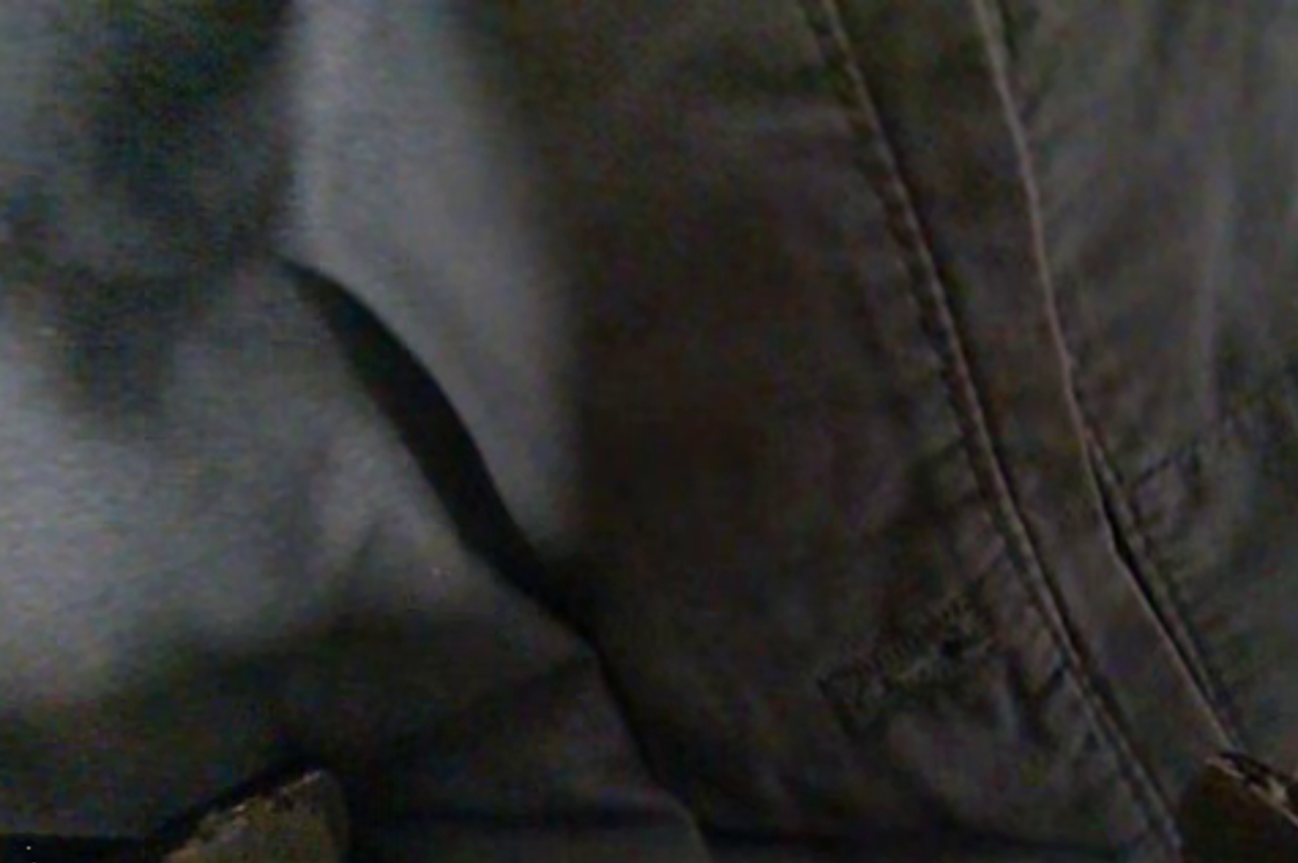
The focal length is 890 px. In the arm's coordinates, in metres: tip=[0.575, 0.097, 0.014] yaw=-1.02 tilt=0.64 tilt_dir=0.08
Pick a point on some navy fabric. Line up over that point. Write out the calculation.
Navy fabric: at (730, 432)
Going straight down, the gripper lands at: (704, 769)
Error right in the picture ≈ 0.001 m
Error up in the picture ≈ 0.044 m
Picture right, in the arm's axes = (cos(yaw), sin(yaw)) = (cos(-1.02), sin(-1.02)) = (0.523, -0.852)
Picture up, in the arm's axes = (-sin(yaw), cos(yaw)) = (0.852, 0.523)
Move = error right · picture right + error up · picture up = 0.001 · (0.523, -0.852) + 0.044 · (0.852, 0.523) = (0.038, 0.022) m
Goal = tip + move = (0.575, 0.097) + (0.038, 0.022) = (0.613, 0.119) m
Length of the move = √(0.038² + 0.022²) = 0.044 m
Lined up already (within 0.02 m)? 0.044 ≥ 0.02, so no
